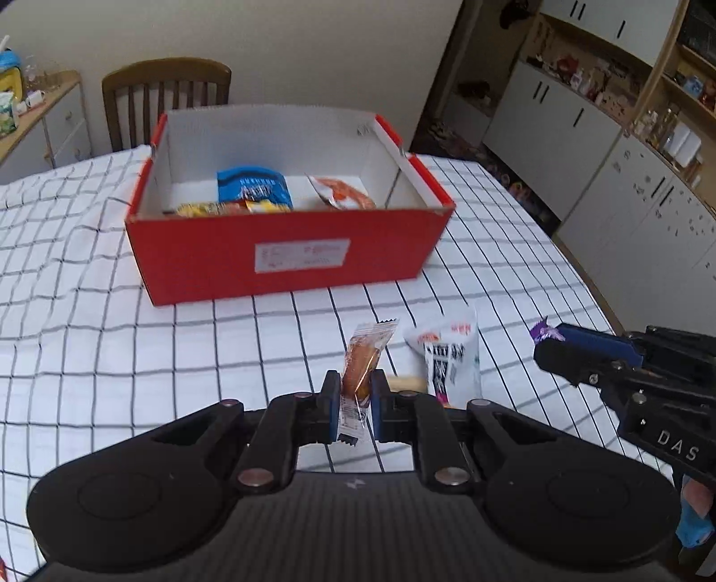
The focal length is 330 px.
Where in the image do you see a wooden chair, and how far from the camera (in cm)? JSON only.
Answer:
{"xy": [167, 71], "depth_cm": 71.6}

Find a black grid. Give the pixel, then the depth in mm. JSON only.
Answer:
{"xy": [90, 313], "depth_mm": 246}

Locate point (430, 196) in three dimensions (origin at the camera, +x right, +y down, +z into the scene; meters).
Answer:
(0.075, -0.100, 0.314)

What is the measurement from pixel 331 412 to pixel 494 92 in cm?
305.7

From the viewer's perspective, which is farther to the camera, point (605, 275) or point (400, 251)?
point (605, 275)

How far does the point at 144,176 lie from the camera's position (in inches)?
9.07

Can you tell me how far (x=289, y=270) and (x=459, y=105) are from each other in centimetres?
291.5

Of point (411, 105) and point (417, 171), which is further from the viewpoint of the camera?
point (411, 105)

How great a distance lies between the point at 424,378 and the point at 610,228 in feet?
6.406

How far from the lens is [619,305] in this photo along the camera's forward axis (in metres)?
1.522

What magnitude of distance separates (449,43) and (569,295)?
2951 mm

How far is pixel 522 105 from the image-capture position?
1.893m

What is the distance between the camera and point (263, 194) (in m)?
0.368

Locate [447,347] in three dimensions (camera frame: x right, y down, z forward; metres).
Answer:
(0.079, 0.042, 0.273)

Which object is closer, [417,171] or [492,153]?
[417,171]

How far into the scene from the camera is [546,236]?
0.522 metres

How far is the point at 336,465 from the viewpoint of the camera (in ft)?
0.759

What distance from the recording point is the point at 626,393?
10.6 cm

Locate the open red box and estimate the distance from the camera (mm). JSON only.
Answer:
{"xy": [291, 259], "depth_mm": 279}

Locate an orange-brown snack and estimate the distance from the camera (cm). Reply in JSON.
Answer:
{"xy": [364, 358], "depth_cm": 15.0}

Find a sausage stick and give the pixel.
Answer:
(405, 383)

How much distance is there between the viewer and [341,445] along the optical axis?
24.1 centimetres

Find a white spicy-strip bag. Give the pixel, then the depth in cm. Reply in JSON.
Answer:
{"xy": [450, 353], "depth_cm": 27.0}
